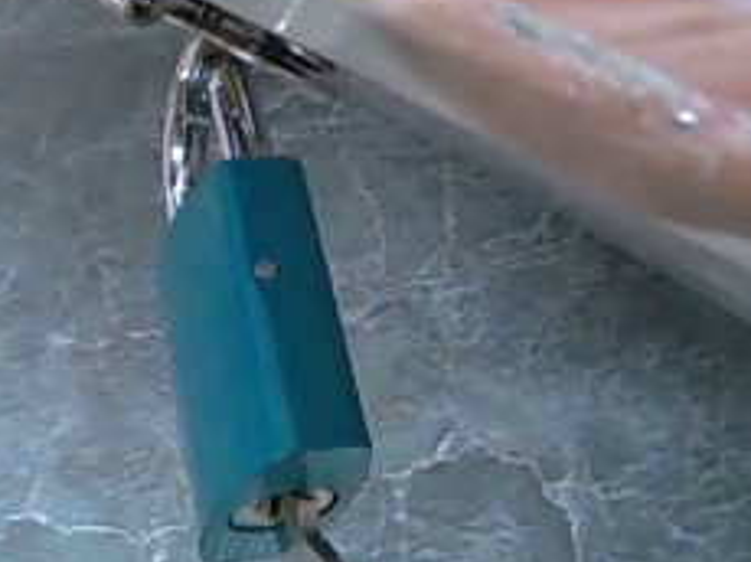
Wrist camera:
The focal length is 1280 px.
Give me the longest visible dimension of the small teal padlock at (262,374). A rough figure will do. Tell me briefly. A ruler laid along the small teal padlock at (262,374) would read about 4 centimeters.
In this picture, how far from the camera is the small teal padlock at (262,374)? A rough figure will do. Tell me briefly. The camera is separated from the small teal padlock at (262,374) by 9 centimeters.
